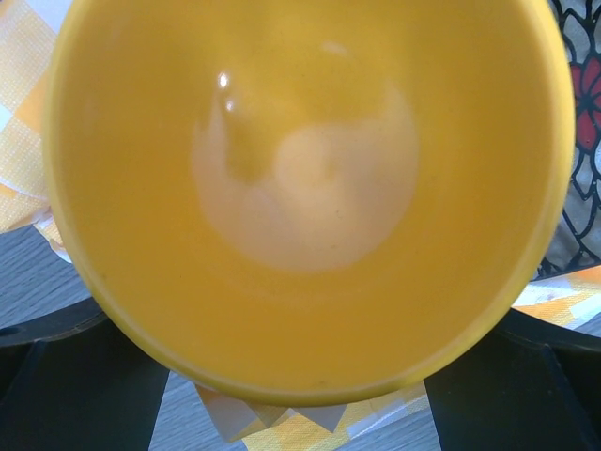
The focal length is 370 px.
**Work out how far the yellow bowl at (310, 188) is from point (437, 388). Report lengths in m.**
Approximately 0.073 meters.

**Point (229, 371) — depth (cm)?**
Approximately 7.0 centimeters.

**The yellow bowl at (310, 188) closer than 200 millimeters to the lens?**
Yes.

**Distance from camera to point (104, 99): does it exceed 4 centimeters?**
Yes.

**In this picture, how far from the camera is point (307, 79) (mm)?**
Approximately 114 millimeters.

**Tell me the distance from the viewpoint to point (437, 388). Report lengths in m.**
Approximately 0.112 meters.

